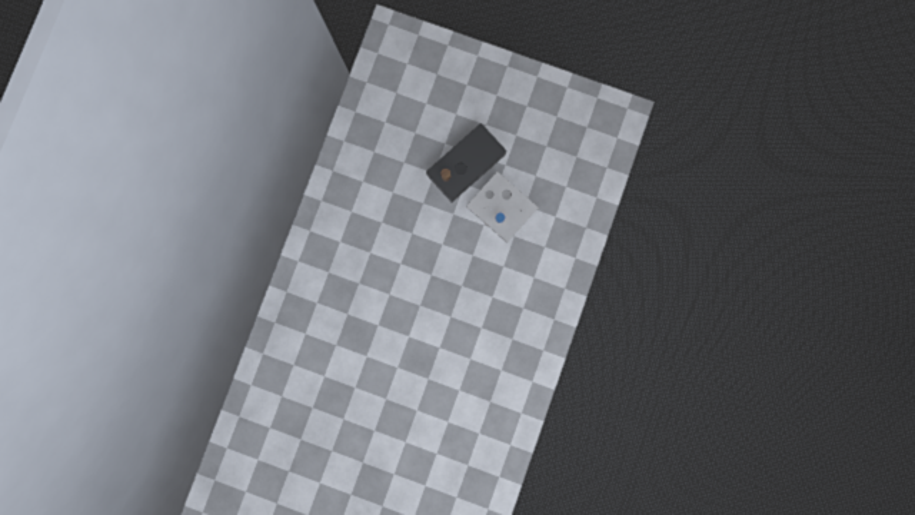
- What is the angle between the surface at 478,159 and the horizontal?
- 0 deg
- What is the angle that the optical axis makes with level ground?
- 86 deg
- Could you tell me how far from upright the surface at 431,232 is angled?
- 90 deg
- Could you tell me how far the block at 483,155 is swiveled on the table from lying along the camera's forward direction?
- 49 deg
